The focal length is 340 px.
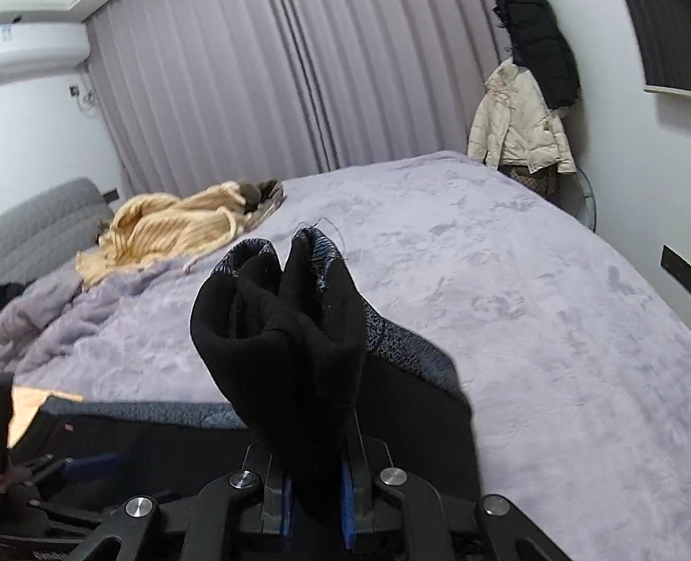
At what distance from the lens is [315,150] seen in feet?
6.050

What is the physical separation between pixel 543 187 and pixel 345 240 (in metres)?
1.398

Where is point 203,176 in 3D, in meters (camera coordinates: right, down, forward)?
(-0.867, -0.683, 1.944)

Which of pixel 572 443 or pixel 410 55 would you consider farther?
pixel 410 55

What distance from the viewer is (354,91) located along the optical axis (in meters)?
1.676

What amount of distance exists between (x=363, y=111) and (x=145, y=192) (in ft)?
5.254

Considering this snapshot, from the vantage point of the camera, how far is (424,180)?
1046mm

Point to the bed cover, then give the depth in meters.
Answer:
(543,337), 0.322 meters

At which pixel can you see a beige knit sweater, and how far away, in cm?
(179,227), 94.0 cm

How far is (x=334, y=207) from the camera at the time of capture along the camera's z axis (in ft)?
3.130

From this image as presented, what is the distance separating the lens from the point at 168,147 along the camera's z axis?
188.1cm

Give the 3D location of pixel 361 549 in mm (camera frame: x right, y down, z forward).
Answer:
(5, 61, 60)

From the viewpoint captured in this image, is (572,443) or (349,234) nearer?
(572,443)

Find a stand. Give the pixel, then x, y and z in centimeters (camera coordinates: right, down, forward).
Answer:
(521, 117), at (92.0, -87.2, 144.8)

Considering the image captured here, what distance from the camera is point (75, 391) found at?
1.390 ft

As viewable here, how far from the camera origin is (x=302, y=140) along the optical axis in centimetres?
182.2

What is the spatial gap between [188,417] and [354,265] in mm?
363

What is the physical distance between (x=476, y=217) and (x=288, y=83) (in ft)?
4.945

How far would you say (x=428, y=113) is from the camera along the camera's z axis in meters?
1.694

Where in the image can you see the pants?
(290, 337)

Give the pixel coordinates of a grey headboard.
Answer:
(19, 227)

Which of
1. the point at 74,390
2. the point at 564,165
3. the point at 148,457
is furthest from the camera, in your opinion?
the point at 564,165
